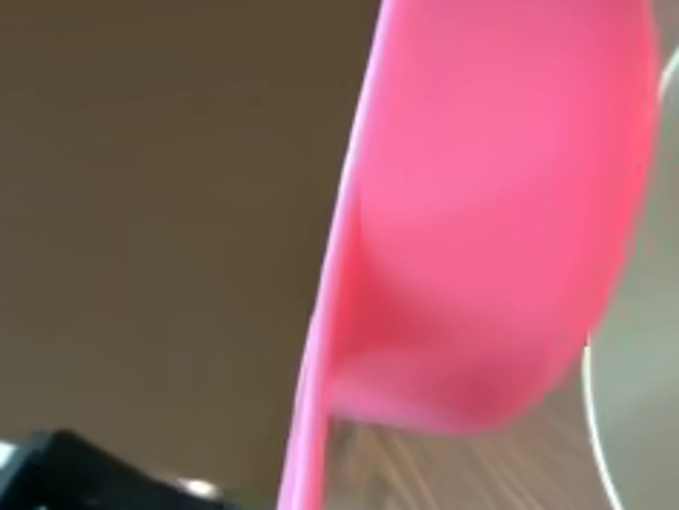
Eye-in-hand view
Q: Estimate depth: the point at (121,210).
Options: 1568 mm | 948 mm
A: 948 mm
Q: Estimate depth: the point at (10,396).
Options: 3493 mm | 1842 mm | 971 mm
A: 971 mm
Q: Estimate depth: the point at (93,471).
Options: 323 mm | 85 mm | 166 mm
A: 323 mm
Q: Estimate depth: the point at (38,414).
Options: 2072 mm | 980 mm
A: 980 mm
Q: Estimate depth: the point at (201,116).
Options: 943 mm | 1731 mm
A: 943 mm
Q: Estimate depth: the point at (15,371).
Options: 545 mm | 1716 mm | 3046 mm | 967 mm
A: 967 mm
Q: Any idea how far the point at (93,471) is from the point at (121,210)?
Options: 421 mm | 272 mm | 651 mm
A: 651 mm
